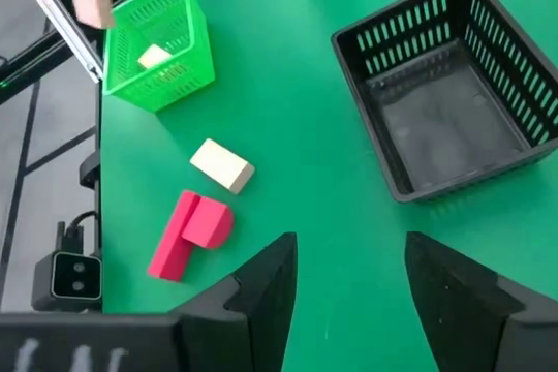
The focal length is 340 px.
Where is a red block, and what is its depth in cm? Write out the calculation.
Pixel: (188, 233)
Endpoints: (199, 246), (220, 203)
Size in the image = √((220 - 199)² + (246 - 203)²) = 48 px
Real size ≈ 3.9 cm
Depth = focal length × real size / size in the image = 340 × 3.9 / 48 = 27.6 cm
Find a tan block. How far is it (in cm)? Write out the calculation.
Pixel: (222, 164)
Endpoints: (212, 179), (231, 152)
Size in the image = √((231 - 212)² + (179 - 152)²) = 33 px
Real size ≈ 3.0 cm
Depth = focal length × real size / size in the image = 340 × 3.0 / 33 = 30.9 cm
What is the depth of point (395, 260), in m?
0.23
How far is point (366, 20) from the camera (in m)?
0.26
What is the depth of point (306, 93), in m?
0.32
